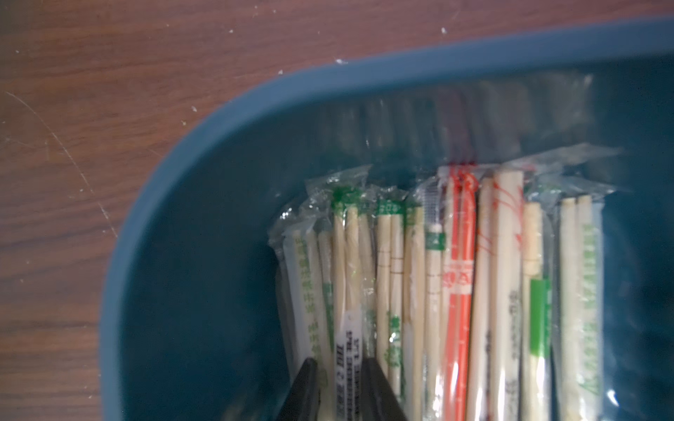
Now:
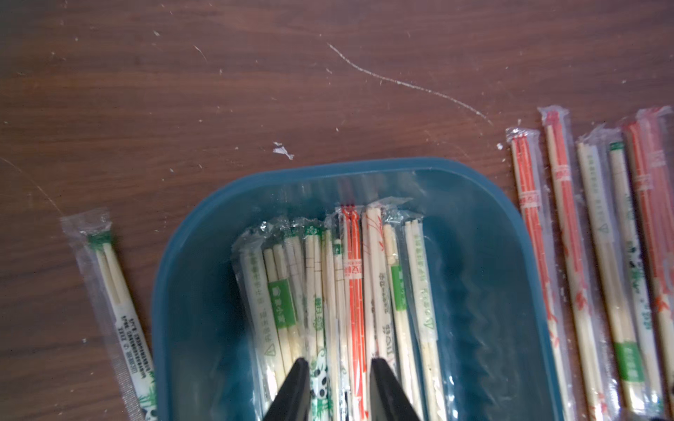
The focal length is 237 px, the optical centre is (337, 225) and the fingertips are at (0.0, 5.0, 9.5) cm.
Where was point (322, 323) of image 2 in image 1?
[400, 356]
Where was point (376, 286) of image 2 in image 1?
[502, 312]
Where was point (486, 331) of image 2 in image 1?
out of view
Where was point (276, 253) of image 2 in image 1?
[334, 239]
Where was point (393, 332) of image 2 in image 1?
[519, 389]
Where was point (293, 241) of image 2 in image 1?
[357, 222]
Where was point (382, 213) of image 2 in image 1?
[525, 180]
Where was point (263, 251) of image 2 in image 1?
[317, 235]
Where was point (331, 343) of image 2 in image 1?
[413, 391]
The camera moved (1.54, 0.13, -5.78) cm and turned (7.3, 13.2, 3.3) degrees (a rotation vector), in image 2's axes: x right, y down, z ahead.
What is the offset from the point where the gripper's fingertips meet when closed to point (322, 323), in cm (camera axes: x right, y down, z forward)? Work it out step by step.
In image 1: (400, 356)
Lens distortion: small
Corrected for the turn = (400, 356) rotated by (-7.3, -13.2, -3.3) degrees = (355, 390)
Parallax in y = 390 - 323 = 67 px
Pixels from centre = 390 - 225 = 165 px
Depth = (focal length * move down - pixels from centre * move ahead) / parallax = (237 * 0.13 - 165 * (-5.78)) / 67 = (30.81 - (-953.7)) / 67 = 984.51 / 67 = 14.7 cm
Right of the camera: about -0.9 cm
Down from the camera: about 5.6 cm
Offset = (right, down, depth) - fingertips = (-0.9, 5.6, 14.7) - (0.0, 5.0, 9.5) = (-0.9, 0.6, 5.2) cm
Between the fingers? no
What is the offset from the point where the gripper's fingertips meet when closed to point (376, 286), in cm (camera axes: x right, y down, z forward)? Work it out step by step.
In image 1: (502, 312)
Lens distortion: small
Corrected for the turn = (502, 312) rotated by (-7.3, -13.2, -3.3) degrees = (442, 327)
Parallax in x = 442 - 376 = 66 px
Pixels from centre = 442 - 337 = 105 px
Depth = (focal length * move right - pixels from centre * move ahead) / parallax = (237 * 1.54 - 105 * (-5.78)) / 66 = (364.98 - (-606.9)) / 66 = 971.88 / 66 = 14.7 cm
Right of the camera: about 2.4 cm
Down from the camera: about 3.5 cm
Offset = (right, down, depth) - fingertips = (2.4, 3.5, 14.7) - (0.0, 5.0, 9.5) = (2.4, -1.5, 5.2) cm
Between the fingers? no
